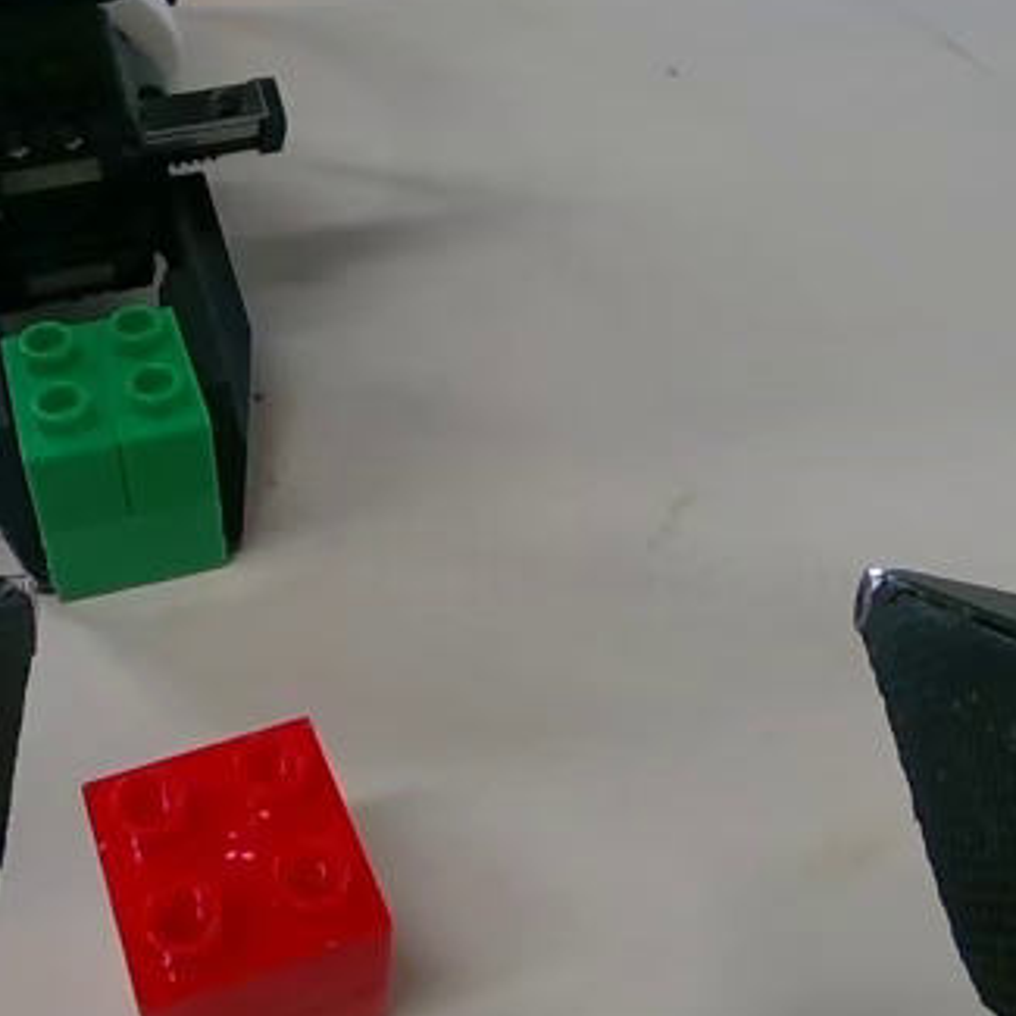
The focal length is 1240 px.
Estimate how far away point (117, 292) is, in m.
0.259
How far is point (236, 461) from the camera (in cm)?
22.3
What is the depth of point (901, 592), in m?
0.094
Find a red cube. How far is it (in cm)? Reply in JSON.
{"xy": [245, 901], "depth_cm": 14.6}
